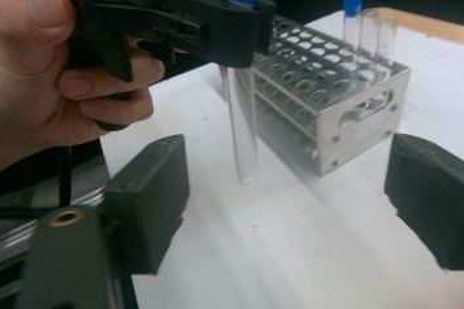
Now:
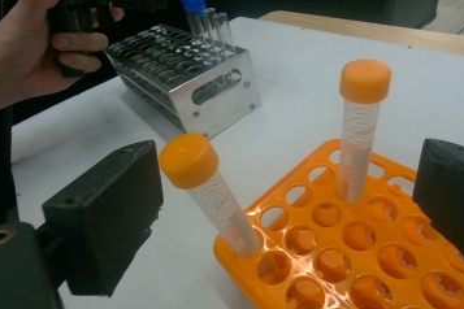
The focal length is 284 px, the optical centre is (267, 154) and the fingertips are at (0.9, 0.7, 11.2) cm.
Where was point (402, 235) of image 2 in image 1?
out of view
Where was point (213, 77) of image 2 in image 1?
[368, 97]
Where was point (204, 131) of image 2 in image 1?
[336, 158]
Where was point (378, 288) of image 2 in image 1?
out of view
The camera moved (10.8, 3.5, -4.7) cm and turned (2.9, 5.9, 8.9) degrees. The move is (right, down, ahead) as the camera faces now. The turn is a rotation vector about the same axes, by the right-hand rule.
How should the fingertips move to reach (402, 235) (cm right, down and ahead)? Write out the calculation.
In image 1: out of view, so can't triangulate
Depth by eye ≈ 15.0 cm
Right of the camera = (x − centre x) × depth / focal length = (402 − 267) × 15.0 / 284 = 7.1 cm
Down from the camera = (y − centre y) × depth / focal length = (235 − 154) × 15.0 / 284 = 4.3 cm
From the fingertips = (right, down, depth) − fingertips = (7.1, 4.3, 15.0) − (0.9, 0.7, 11.2) = (6.2, 3.6, 3.8) cm
Between the fingers? no
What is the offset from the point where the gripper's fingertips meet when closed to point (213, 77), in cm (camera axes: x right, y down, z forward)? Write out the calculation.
In image 1: (368, 97)
Lens distortion: small
Corrected for the turn = (368, 97) rotated by (-2.9, -5.9, -8.9) degrees = (327, 101)
Shift in x = 327 − 213 = 114 px
Pixels from centre = 327 − 267 = 60 px
Depth = (focal length × move right − pixels from centre × move ahead) / shift = (284 × 10.8 − 60 × (-4.7)) / 114 = (3067.2 − (-282)) / 114 = 3349.2 / 114 = 29.4 cm
Right of the camera = (x − centre x) × depth / focal length = (213 − 267) × 29.4 / 284 = -5.6 cm
Down from the camera = (y − centre y) × depth / focal length = (77 − 154) × 29.4 / 284 = -8.0 cm
From the fingertips = (right, down, depth) − fingertips = (-5.6, -8.0, 29.4) − (0.9, 0.7, 11.2) = (-6.5, -8.7, 18.2) cm
Between the fingers? no
